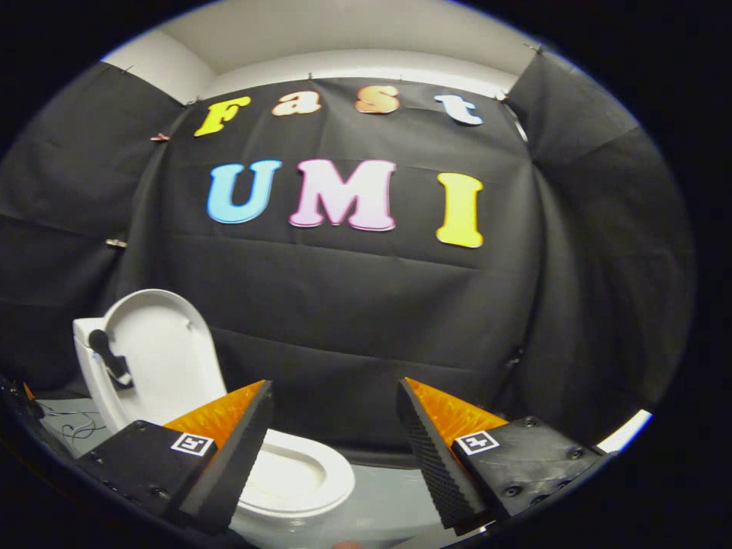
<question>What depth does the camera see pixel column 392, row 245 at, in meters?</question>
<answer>approximately 0.802 m</answer>
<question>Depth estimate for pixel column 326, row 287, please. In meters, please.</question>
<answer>approximately 0.791 m</answer>
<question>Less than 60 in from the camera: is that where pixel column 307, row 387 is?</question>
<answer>yes</answer>
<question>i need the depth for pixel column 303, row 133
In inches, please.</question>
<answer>approximately 36.2 in</answer>
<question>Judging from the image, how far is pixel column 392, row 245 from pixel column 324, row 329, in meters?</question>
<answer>approximately 0.378 m</answer>
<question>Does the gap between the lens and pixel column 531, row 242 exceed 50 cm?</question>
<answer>yes</answer>
